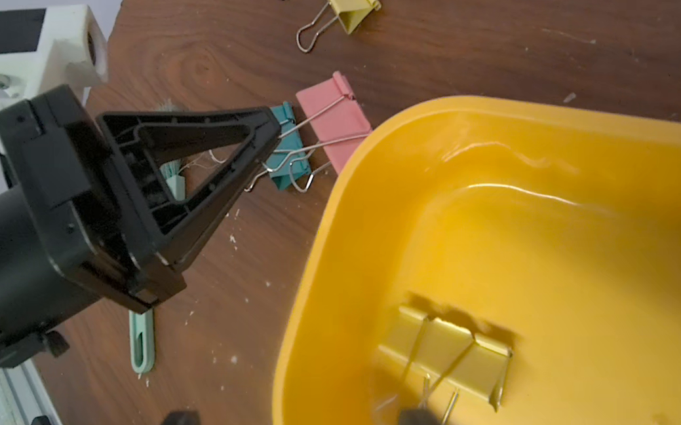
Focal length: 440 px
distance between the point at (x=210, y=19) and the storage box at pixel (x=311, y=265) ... 27.1 centimetres
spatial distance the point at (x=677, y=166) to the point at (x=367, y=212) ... 10.6 centimetres
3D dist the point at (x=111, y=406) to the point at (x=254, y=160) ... 28.0 centimetres
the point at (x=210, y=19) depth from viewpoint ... 36.7 centimetres
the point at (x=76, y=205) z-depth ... 14.2 centimetres
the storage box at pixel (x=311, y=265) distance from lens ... 19.2 centimetres
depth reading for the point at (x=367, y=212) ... 20.7 centimetres
